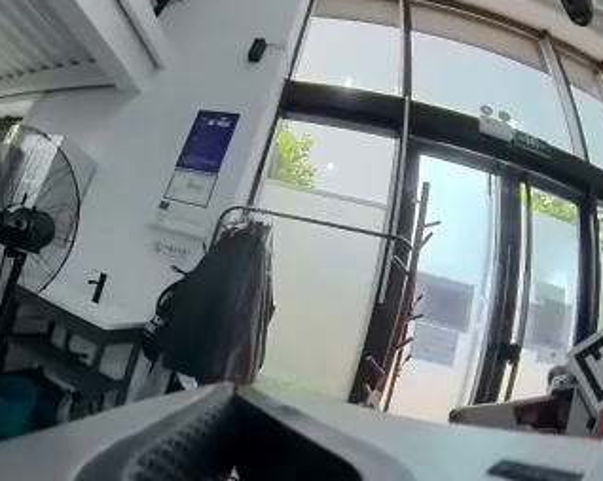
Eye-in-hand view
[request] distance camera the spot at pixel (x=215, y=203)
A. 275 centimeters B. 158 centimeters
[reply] B. 158 centimeters
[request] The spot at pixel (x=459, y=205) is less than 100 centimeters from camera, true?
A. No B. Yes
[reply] A. No
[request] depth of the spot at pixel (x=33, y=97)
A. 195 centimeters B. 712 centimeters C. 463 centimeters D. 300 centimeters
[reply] A. 195 centimeters
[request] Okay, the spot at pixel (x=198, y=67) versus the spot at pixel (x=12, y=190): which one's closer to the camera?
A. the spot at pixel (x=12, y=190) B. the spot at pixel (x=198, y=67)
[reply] A. the spot at pixel (x=12, y=190)
